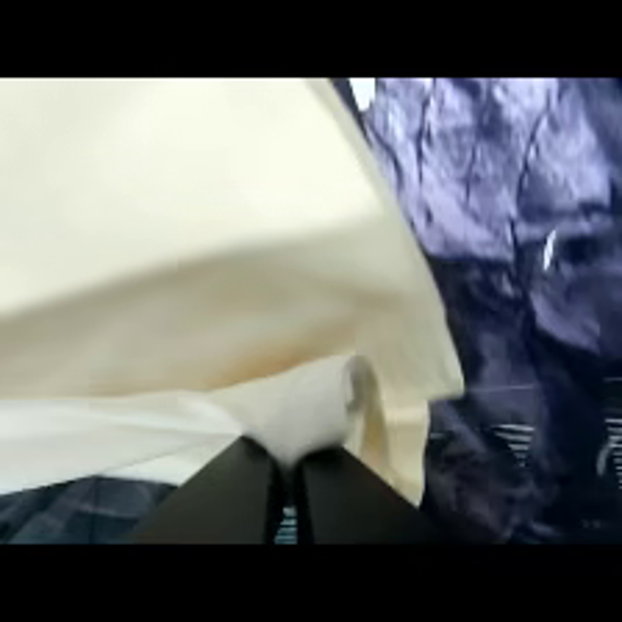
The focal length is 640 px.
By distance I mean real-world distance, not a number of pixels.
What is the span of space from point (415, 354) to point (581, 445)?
0.067 meters

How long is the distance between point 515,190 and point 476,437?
9.8 centimetres

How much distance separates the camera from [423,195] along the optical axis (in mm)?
195

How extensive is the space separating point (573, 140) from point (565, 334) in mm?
62

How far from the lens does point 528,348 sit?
0.695ft

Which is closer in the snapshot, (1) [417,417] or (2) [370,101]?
(2) [370,101]

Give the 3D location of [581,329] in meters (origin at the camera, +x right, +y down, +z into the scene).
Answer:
(0.098, -0.005, 0.201)

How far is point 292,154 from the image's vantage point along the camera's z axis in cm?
19.8

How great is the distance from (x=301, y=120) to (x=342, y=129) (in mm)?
13

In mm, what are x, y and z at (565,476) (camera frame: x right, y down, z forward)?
(108, 48, 236)

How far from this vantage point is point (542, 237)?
0.621 ft

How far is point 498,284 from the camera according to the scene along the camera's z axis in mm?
203

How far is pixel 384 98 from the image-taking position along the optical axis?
18.3cm

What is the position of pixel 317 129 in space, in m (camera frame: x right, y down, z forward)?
(0.014, -0.066, 0.193)

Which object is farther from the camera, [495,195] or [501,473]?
[501,473]

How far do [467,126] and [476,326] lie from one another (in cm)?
6.7

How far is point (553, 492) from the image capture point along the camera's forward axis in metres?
0.242

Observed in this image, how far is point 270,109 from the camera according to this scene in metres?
0.192

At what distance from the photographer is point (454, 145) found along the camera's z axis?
0.183 metres

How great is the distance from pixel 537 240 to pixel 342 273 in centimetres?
6.0
